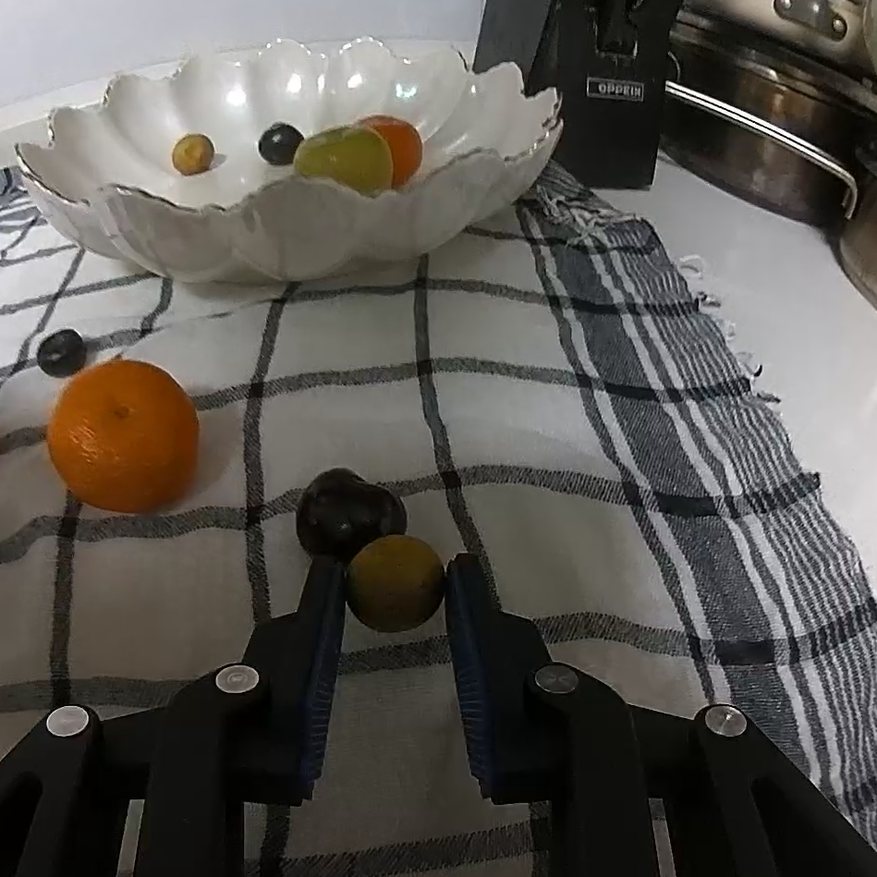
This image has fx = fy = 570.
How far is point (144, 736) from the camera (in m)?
0.067
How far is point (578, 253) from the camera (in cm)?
27.0
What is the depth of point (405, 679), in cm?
13.1
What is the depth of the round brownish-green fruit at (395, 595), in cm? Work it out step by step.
Physical size: about 2.1 cm
Endpoints: (395, 534), (395, 631)
Apparent size = 631 - 534 = 97 px
Distance = focal length * physical size / apparent size = 570 * 2.1 / 97 = 12.3 cm
